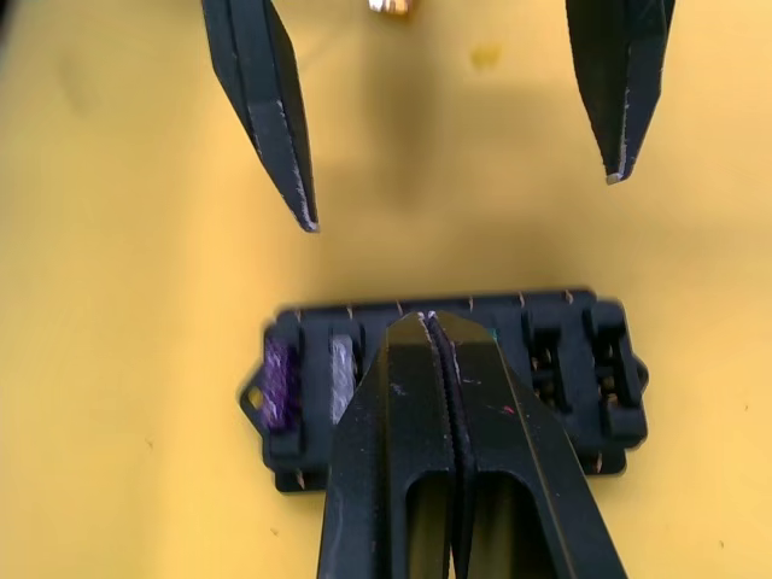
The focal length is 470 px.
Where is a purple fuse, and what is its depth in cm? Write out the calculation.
Position in the image: (280, 404)
Edge pixels: (278, 430), (282, 343)
Span in the image = √((282 - 278)² + (430 - 343)²) = 87 px
Physical span ≈ 2.0 cm
Distance from the camera = focal length × physical span / span in the image = 470 × 2.0 / 87 = 10.8 cm
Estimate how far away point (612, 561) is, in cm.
5.2
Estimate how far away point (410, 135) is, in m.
0.161
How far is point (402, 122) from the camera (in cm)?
16.3
